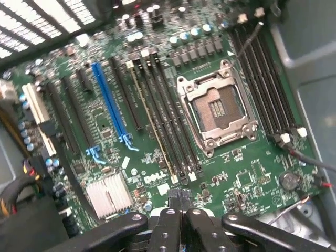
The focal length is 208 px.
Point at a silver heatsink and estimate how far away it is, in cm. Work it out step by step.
Pixel: (109, 191)
Opposite edges: (92, 202), (126, 188)
Span in pixels = √((126 - 92)² + (202 - 188)²) = 37 px
Actual span ≈ 4.5 cm
Depth = focal length · actual span / span in pixels = 208 · 4.5 / 37 = 25.3 cm
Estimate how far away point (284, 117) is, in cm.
24.7
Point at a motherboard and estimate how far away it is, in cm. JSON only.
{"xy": [251, 167], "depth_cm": 25.2}
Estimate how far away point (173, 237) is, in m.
0.08
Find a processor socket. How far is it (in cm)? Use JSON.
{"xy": [218, 107], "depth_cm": 24.8}
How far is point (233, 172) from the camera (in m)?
0.25
